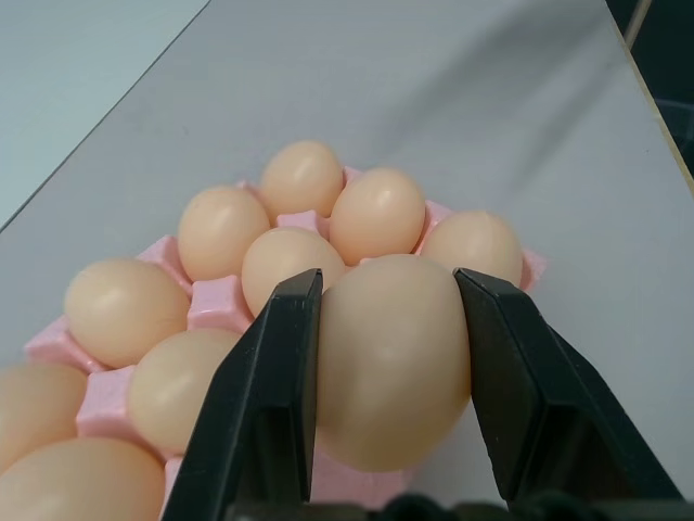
the light orange egg seen at x=390, y=359 depth - 3 inches
distance camera to the spot at pixel x=54, y=218 - 9 inches
distance between the spot at pixel x=174, y=128 and the light orange egg seen at x=390, y=359 - 10 inches
camera range to the spot at pixel x=500, y=300 - 3 inches
